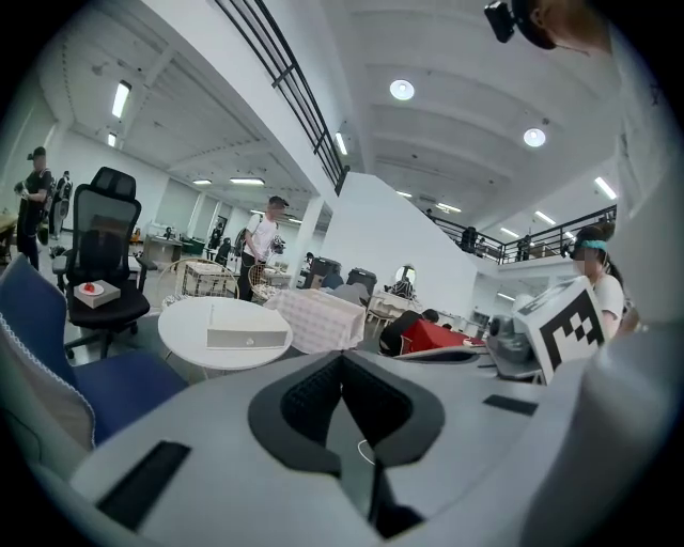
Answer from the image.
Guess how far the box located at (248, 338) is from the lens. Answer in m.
0.41 m
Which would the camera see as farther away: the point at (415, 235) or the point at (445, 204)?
the point at (445, 204)
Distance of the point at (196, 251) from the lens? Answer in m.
4.49 m
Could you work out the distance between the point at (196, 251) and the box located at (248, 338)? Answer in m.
6.34 m
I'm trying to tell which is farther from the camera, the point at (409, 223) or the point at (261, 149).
the point at (409, 223)
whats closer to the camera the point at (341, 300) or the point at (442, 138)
the point at (341, 300)
